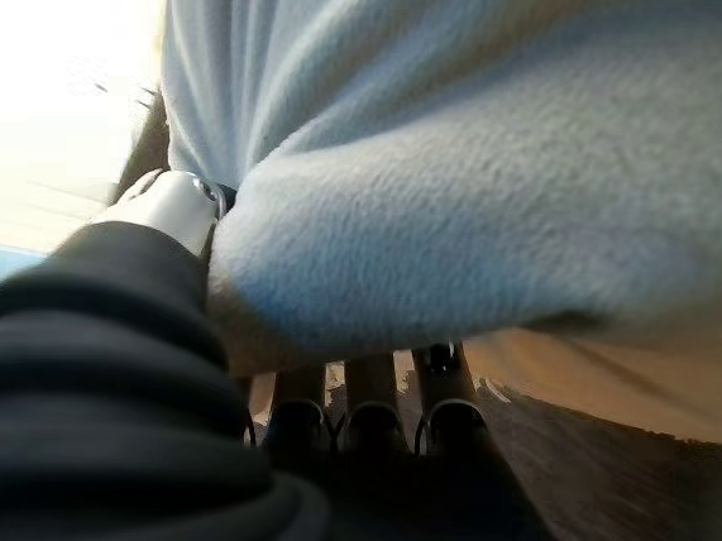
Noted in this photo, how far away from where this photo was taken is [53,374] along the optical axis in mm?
42

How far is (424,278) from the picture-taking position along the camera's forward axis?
64 mm

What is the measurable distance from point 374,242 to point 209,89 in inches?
2.79

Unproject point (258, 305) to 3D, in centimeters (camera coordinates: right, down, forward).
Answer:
(-1.9, 0.6, 7.0)

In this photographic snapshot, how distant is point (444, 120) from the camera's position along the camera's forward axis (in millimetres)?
65

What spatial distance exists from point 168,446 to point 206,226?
4.6cm

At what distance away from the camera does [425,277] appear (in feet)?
0.209

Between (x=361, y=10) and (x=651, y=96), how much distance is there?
45 mm

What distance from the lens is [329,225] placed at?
0.215 ft

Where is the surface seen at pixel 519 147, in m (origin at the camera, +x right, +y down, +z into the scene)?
(0.023, -0.018, 0.060)

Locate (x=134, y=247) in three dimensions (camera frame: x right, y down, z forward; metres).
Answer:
(-0.035, -0.004, 0.058)

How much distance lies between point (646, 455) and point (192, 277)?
0.333 m

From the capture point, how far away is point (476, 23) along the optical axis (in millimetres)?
62

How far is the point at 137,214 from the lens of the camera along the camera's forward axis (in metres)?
0.067

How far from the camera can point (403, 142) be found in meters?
0.066

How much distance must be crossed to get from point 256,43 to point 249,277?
0.185 ft

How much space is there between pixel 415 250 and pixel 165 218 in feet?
0.151

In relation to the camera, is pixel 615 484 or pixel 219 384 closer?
pixel 219 384

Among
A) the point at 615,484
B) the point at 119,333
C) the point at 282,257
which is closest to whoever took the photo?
the point at 119,333

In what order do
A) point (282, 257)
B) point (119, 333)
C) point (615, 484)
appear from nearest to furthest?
point (119, 333)
point (282, 257)
point (615, 484)

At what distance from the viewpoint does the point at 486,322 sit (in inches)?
2.56

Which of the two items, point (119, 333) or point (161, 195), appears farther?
point (161, 195)
